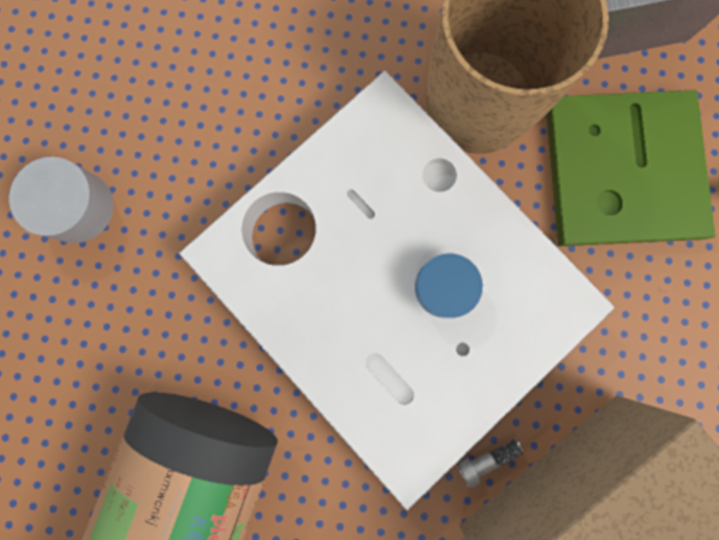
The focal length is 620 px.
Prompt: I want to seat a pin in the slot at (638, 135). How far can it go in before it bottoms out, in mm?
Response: 4

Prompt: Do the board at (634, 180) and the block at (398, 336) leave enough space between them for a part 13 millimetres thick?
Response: Nope.

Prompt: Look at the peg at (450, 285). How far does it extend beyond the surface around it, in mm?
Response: 17

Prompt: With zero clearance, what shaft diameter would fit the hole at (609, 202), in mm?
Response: 12

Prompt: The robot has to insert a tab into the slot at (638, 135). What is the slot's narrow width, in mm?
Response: 5

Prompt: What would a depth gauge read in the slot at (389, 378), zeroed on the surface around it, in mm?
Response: 3

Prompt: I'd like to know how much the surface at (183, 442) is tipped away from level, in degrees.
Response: 2

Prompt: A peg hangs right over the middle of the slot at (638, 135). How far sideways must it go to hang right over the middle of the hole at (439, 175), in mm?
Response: 100

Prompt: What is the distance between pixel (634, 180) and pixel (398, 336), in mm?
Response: 134

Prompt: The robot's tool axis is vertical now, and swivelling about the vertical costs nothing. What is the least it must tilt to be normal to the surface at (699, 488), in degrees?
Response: 0

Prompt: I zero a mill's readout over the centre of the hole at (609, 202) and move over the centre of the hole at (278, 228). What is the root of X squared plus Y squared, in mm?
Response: 153

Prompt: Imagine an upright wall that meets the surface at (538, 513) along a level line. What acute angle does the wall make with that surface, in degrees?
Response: 0

